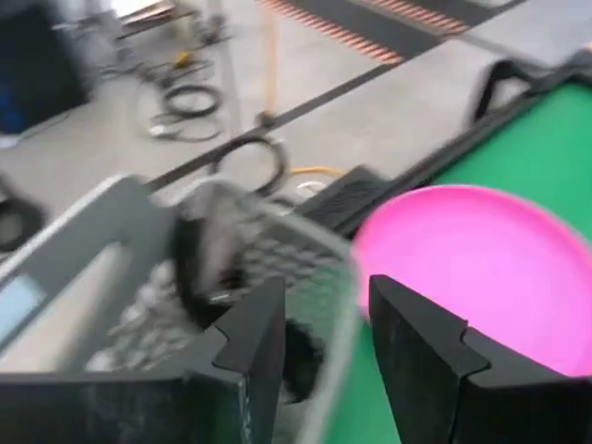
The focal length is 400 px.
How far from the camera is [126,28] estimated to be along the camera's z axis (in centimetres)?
231.1

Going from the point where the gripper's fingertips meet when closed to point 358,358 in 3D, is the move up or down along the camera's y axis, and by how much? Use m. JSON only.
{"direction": "down", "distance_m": 0.082}

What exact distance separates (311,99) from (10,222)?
1.368 m

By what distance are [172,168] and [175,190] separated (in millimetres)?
142

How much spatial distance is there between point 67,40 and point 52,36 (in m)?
0.067

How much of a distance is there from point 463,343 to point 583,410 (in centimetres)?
2.7

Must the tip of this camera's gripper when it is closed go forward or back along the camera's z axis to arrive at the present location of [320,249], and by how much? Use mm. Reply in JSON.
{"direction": "forward", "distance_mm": 93}

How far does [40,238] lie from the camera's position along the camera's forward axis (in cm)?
11.9

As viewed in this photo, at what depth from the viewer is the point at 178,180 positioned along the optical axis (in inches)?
64.39

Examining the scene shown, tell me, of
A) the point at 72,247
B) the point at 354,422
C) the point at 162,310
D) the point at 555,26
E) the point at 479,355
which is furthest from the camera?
the point at 555,26

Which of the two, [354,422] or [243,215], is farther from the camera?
[354,422]

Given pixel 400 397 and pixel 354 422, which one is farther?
pixel 354 422

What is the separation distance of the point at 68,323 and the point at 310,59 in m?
2.275

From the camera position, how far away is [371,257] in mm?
325

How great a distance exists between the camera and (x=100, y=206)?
0.135m

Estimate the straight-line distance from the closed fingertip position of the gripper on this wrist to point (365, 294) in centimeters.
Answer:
20.0

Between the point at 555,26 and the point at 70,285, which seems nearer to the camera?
the point at 70,285

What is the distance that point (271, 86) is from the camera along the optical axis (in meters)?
2.042

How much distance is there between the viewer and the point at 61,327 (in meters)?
0.135

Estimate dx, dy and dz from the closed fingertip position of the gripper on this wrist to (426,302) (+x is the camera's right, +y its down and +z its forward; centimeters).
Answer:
(1.7, -0.3, -2.5)

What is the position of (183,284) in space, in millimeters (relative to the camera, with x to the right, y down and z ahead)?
(-51, 28, 181)

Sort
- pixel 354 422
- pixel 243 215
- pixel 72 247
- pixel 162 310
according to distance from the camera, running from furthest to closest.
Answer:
pixel 354 422
pixel 243 215
pixel 162 310
pixel 72 247

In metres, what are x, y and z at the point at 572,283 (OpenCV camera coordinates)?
(0.224, 0.049, 0.320)

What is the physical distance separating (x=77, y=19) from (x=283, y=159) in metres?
1.627

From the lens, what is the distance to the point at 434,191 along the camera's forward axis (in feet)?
1.209

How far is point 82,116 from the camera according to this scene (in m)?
1.964

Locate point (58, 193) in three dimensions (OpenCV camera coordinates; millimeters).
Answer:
(-965, -118, 1618)
